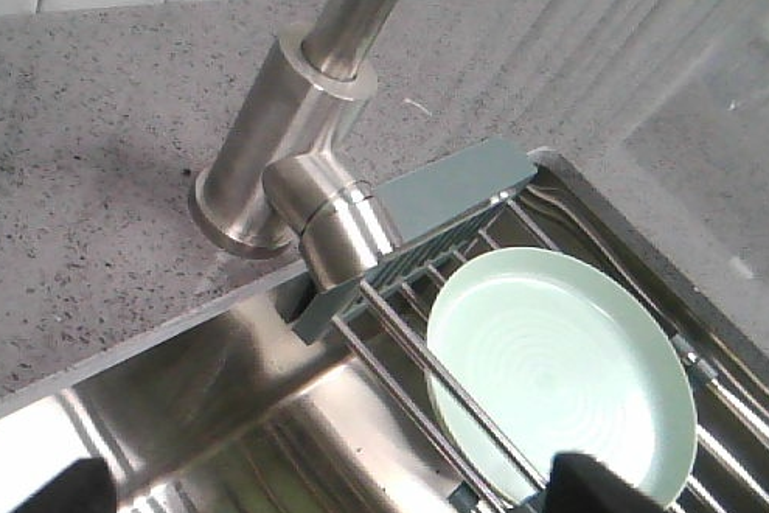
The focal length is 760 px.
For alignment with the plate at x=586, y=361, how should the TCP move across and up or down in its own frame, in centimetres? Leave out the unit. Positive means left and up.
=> [-17, -14]
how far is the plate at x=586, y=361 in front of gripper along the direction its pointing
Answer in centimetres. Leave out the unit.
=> 35
